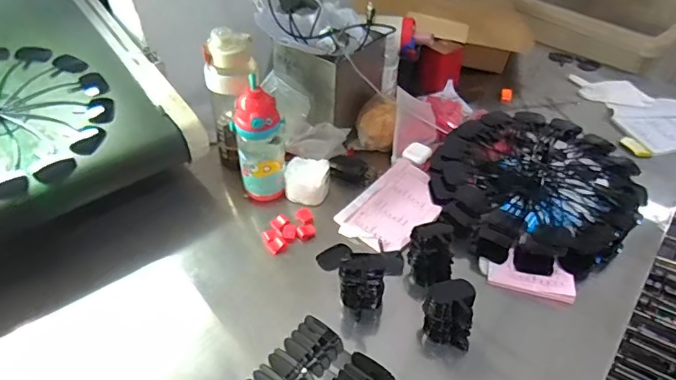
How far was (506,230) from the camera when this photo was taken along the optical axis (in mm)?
785

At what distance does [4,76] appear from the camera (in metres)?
0.81

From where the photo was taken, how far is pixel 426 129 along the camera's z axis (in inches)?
37.24

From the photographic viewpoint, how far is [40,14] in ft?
3.02

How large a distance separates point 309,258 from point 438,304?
0.24 m

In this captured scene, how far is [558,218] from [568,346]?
79.1 centimetres

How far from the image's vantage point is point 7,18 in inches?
35.39

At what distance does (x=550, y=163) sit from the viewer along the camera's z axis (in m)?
0.89

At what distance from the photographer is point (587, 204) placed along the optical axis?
83.3 centimetres

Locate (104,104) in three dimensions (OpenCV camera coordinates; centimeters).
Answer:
(-39.7, -14.6, 84.0)

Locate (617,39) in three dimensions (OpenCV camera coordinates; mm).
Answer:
(723, -390, 1281)

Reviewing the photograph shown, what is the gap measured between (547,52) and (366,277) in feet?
3.02

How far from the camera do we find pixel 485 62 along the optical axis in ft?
3.79

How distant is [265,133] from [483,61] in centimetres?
61.3

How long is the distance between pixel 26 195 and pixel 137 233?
0.558 feet

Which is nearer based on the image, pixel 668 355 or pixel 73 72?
pixel 73 72

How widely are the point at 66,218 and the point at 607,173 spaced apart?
0.90 meters

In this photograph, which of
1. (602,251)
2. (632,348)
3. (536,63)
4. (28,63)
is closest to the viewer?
(602,251)

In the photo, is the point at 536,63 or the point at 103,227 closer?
the point at 103,227

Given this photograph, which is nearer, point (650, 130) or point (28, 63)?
point (28, 63)

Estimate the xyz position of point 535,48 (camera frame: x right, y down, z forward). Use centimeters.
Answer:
(50.5, -36.2, 126.7)

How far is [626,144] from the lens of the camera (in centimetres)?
101.0

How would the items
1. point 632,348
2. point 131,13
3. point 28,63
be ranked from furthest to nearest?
point 632,348
point 131,13
point 28,63
